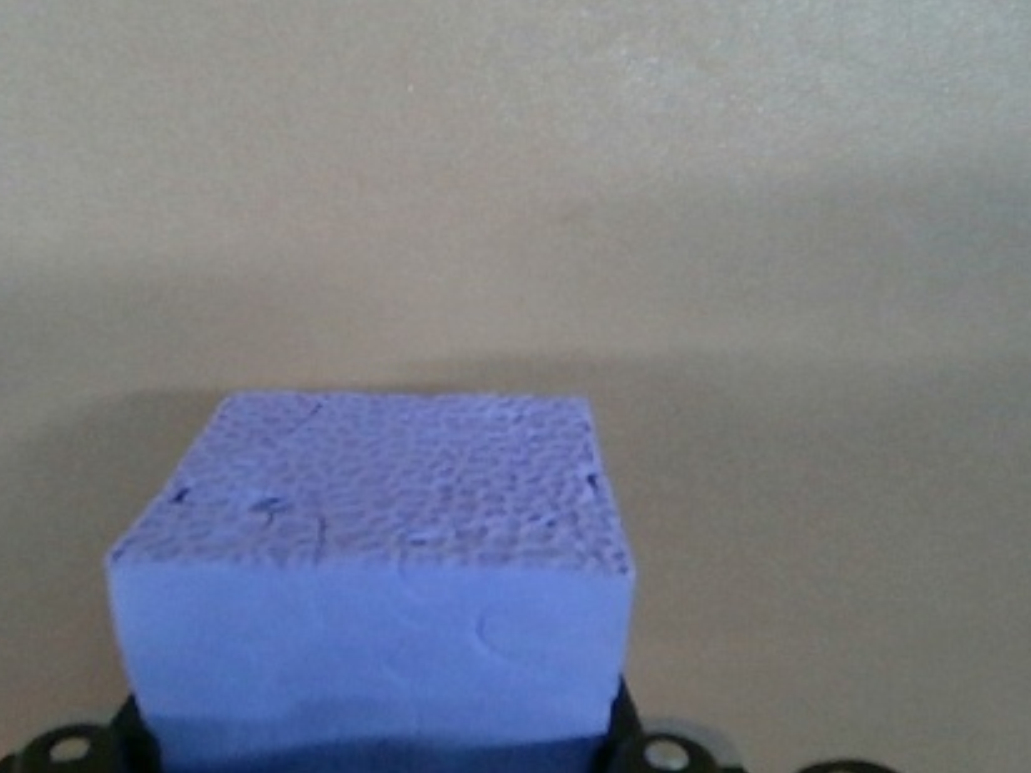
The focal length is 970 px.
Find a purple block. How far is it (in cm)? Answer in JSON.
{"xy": [374, 591], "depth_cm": 11.1}
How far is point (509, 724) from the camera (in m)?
0.116
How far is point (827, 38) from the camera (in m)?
0.216
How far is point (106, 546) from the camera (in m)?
0.222
